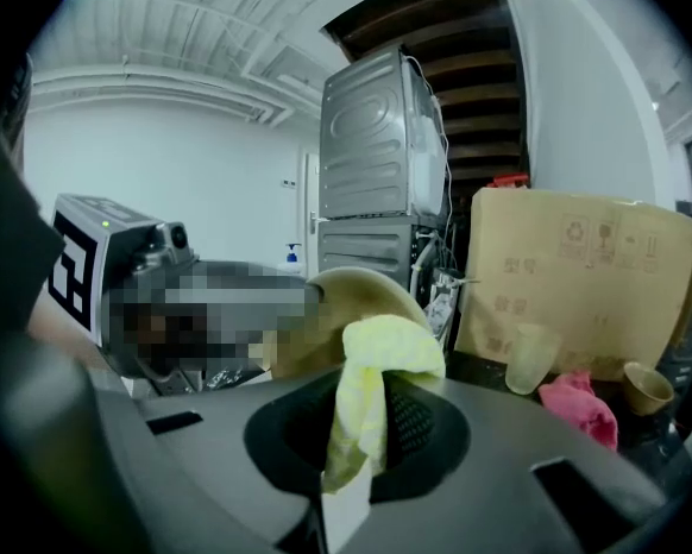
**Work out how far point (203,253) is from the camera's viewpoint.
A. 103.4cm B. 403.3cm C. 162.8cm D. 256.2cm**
C

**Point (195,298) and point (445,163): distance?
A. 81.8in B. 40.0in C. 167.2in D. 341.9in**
B

